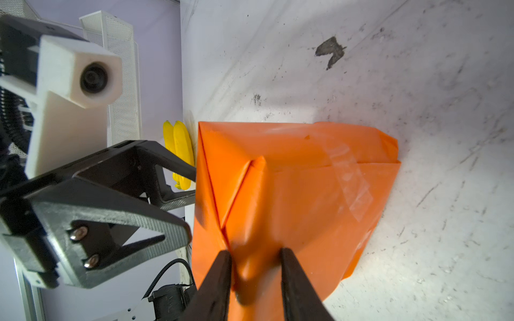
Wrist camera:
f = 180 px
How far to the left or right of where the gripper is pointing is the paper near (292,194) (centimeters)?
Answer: right by 1.8 cm
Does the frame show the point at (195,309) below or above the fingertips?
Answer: below
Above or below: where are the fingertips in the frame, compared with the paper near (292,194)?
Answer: below
